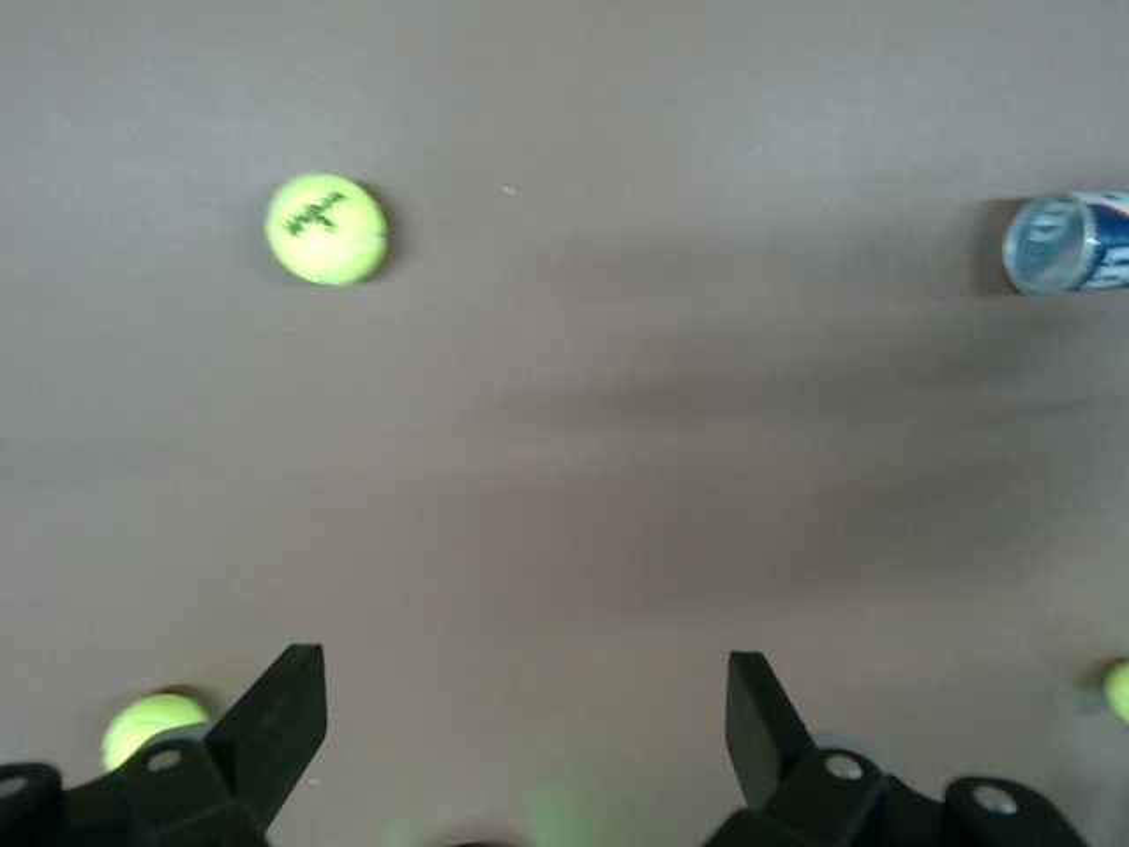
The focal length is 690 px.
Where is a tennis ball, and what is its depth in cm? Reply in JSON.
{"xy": [327, 228], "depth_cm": 41.0}
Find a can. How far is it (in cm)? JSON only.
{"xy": [1068, 239], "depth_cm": 49.7}
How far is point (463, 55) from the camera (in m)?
0.447
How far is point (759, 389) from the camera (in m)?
0.551
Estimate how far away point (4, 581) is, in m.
0.507
